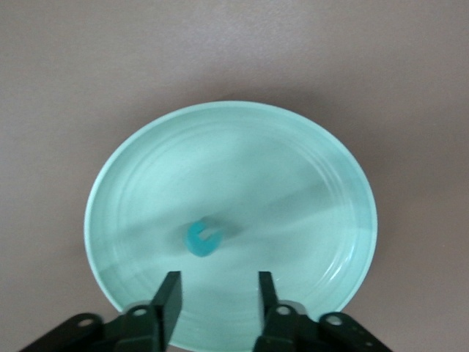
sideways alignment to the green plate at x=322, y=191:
right by 70mm
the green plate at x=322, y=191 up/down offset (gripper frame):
up by 51mm
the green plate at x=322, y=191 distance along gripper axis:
36mm
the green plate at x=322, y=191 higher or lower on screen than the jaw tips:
higher
